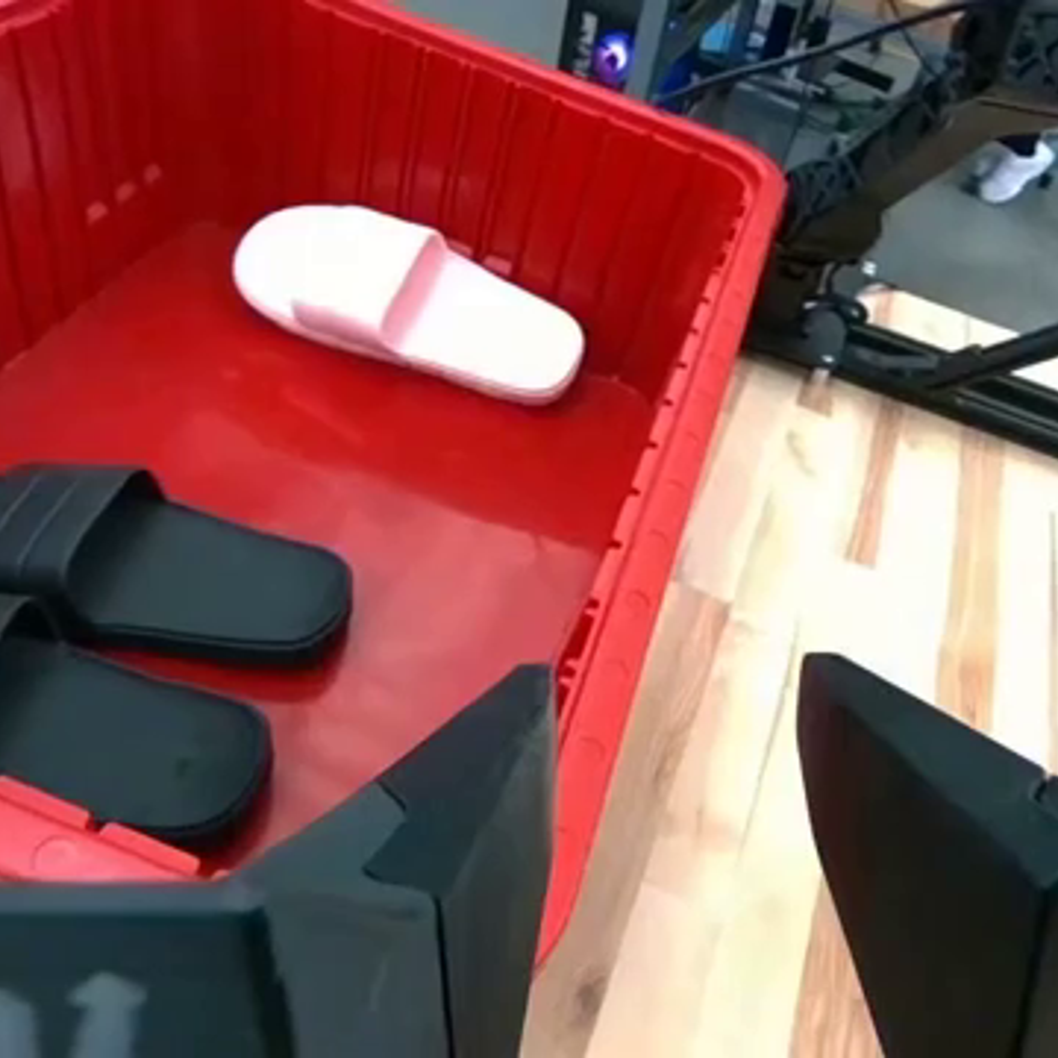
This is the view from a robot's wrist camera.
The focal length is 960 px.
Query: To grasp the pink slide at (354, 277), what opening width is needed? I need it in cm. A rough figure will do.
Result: Somewhere near 9 cm.
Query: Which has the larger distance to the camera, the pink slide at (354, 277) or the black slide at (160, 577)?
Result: The more distant is the pink slide.
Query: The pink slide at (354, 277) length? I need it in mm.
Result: Somewhere around 249 mm.
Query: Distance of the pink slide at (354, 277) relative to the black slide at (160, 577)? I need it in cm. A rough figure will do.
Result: The distance is about 26 cm.
